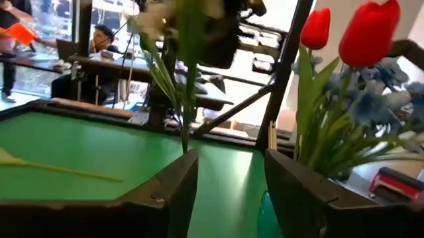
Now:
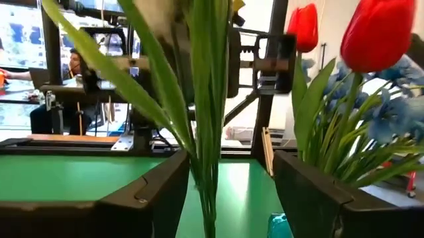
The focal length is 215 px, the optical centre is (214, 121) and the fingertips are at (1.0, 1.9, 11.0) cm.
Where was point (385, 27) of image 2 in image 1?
[373, 32]
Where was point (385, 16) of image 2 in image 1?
[374, 23]
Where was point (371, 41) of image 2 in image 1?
[361, 42]
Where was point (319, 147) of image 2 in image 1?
[316, 135]
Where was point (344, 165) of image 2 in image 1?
[337, 148]
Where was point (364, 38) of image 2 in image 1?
[357, 39]
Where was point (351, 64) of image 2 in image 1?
[345, 60]
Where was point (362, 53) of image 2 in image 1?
[354, 52]
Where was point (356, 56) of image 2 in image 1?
[350, 54]
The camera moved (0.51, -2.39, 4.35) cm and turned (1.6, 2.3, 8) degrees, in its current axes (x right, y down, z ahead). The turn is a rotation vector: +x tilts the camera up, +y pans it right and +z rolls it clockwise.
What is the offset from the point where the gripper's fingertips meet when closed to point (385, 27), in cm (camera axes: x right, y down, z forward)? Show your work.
Match in image 1: (373, 32)
Lens distortion: small
With the camera's turn undone = (373, 32) rotated by (-1.6, -2.3, -8) degrees = (345, 21)
Disparity in x = 345 − 385 = -40 px
Pixels from centre = 345 − 214 = 131 px
Depth = (focal length × move right − pixels from centre × move ahead) ÷ disparity = (215 × 0.51 − 131 × 4.35) ÷ (-40) = (109.65 − 569.85) ÷ (-40) = -460.2 ÷ (-40) = 11.5 cm
Right of the camera ≈ 9.3 cm
Down from the camera ≈ -5.1 cm
From the fingertips = (right, down, depth) − fingertips = (9.3, -5.1, 11.5) − (1.0, 1.9, 11.0) = (8.3, -7.0, 0.5) cm
Would the fingertips close on that exact spot? no
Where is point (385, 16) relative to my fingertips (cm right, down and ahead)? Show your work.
Match in image 1: (374, 23)
Lens distortion: small
With the camera's turn undone = (374, 23) rotated by (-1.6, -2.3, -8) degrees = (345, 13)
Disparity in x = 345 − 385 = -40 px
Pixels from centre = 345 − 214 = 131 px
Depth = (focal length × move right − pixels from centre × move ahead) ÷ disparity = (215 × 0.51 − 131 × 4.35) ÷ (-40) = (109.65 − 569.85) ÷ (-40) = -460.2 ÷ (-40) = 11.5 cm
Right of the camera ≈ 9.3 cm
Down from the camera ≈ -5.7 cm
From the fingertips = (right, down, depth) − fingertips = (9.3, -5.7, 11.5) − (1.0, 1.9, 11.0) = (8.3, -7.6, 0.5) cm
Would the fingertips close on that exact spot? no
